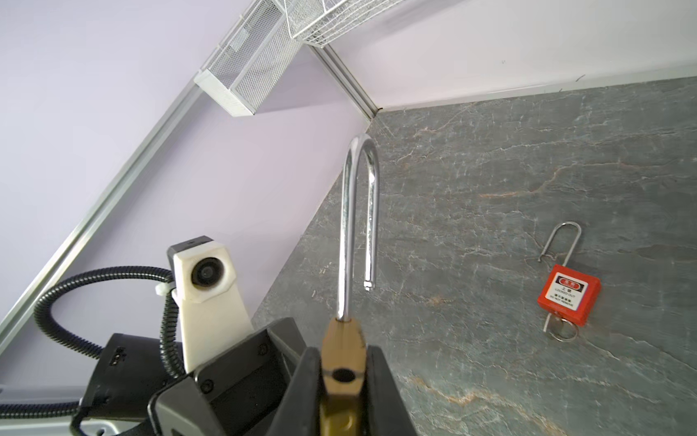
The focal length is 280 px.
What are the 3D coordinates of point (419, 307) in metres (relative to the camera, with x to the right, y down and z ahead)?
(0.103, 0.122, 0.416)

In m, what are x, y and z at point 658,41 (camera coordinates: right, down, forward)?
(0.385, -0.207, 0.346)

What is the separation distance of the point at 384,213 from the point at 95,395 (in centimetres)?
46.3

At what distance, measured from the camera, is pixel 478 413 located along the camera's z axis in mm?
313

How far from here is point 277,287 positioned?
68.9 centimetres

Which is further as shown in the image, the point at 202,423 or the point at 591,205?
the point at 591,205

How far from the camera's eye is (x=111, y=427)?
23.7cm

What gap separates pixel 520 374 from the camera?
1.000 feet

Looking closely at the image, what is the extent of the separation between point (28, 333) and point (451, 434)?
0.742m

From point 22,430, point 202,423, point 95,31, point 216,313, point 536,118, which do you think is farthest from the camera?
point 95,31

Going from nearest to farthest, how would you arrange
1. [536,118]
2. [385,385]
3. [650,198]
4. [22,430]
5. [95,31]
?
[385,385], [22,430], [650,198], [536,118], [95,31]

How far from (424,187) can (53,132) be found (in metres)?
0.687

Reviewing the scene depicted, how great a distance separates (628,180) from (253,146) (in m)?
0.668

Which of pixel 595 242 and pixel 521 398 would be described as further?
pixel 595 242

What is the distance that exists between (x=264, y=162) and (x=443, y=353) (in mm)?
557

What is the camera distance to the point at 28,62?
0.443 meters

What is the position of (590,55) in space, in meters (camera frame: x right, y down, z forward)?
(0.351, -0.222, 0.402)

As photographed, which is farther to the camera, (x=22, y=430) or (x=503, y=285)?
(x=503, y=285)

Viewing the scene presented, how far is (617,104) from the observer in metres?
0.370

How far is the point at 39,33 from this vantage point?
0.442 meters

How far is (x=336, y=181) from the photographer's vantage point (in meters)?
0.753

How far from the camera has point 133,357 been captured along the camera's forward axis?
0.740 ft

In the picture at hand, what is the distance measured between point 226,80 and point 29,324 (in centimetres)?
56.5
